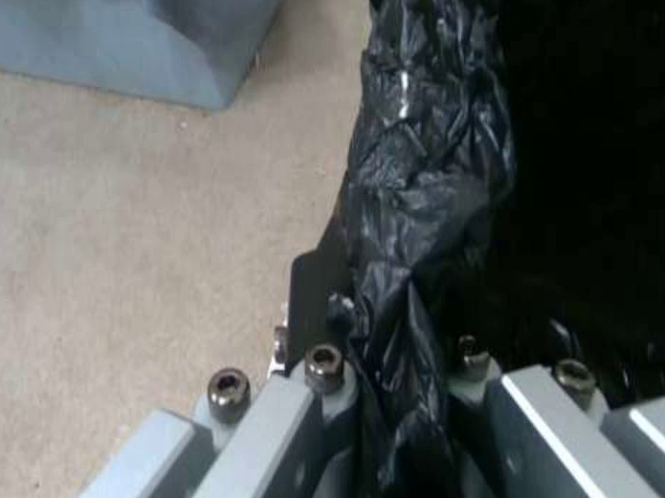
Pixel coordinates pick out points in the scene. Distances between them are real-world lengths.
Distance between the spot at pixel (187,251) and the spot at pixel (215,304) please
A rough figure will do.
3 inches

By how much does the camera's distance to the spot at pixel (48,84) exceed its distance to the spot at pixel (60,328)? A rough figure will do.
Approximately 8 inches.

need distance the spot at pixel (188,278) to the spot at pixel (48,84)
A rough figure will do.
Looks like 17 inches.

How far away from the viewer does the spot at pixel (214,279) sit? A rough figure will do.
Looks like 21 inches.

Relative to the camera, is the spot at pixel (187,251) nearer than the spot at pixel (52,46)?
Yes.

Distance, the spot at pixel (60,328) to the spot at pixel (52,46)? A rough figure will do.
Estimated: 13 inches.

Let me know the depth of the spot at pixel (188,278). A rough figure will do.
About 21 inches from the camera.

